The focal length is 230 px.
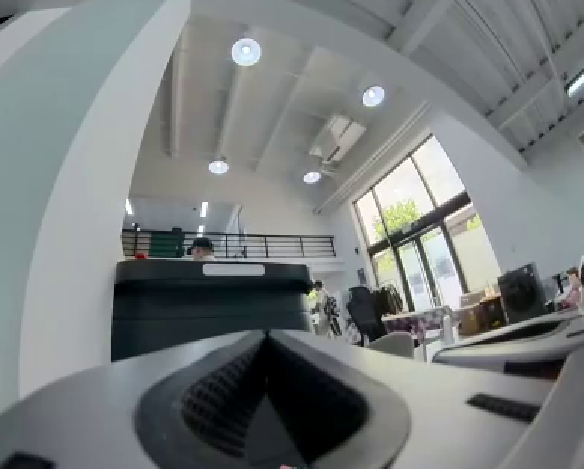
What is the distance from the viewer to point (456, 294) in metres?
4.404

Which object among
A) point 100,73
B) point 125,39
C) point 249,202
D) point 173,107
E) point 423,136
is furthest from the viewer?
point 249,202

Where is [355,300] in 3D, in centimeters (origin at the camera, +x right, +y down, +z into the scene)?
(68.4, 70.3, 237.0)

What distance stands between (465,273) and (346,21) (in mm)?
5133

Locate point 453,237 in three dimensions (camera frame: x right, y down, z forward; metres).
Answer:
(3.602, 0.102, 4.607)

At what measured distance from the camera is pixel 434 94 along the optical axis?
62.97 inches

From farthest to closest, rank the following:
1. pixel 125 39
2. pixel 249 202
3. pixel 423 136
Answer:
pixel 249 202, pixel 423 136, pixel 125 39

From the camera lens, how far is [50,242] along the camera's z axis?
0.406ft

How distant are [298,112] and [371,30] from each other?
4151 mm

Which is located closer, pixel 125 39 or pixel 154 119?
pixel 125 39

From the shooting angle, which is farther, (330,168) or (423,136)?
(330,168)

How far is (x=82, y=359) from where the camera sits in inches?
6.52

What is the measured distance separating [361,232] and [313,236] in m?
1.445

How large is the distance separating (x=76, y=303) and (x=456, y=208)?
5747 millimetres

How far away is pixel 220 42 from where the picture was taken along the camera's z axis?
10.789 feet

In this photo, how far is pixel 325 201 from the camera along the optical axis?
681.1 cm

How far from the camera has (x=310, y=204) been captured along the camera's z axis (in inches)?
283.86

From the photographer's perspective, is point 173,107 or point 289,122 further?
point 289,122

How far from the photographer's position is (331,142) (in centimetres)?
535.9

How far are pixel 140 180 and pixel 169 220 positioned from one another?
1383 mm

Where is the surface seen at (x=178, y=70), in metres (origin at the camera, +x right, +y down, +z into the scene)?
(-2.228, -3.341, 3.579)

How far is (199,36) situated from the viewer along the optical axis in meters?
3.098

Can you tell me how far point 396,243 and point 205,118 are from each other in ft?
18.899
